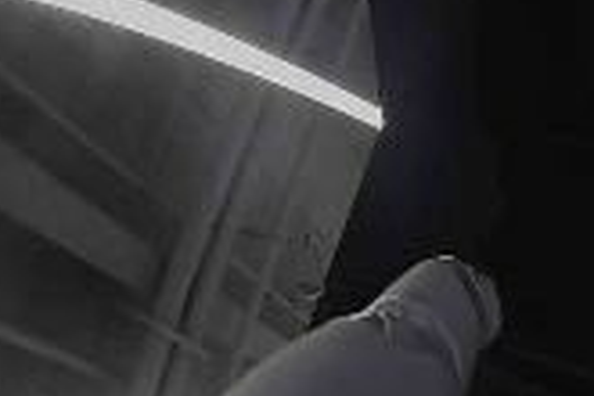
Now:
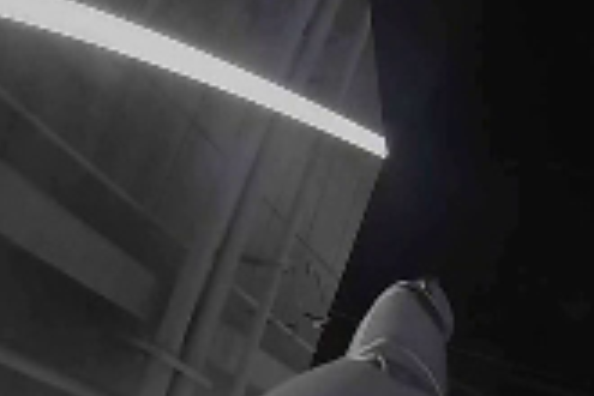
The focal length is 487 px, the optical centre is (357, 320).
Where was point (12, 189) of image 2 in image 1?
[9, 163]
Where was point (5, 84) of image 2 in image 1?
[1, 58]
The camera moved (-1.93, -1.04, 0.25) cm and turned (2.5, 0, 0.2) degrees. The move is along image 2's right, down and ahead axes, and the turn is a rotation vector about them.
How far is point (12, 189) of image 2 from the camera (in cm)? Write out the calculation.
Match in image 1: (9, 163)
Lens distortion: too large to triangulate
Depth by eye ~ 188.4 cm
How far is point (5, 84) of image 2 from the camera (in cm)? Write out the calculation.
Match in image 1: (1, 58)
Lens distortion: too large to triangulate
Depth by eye ~ 178.6 cm
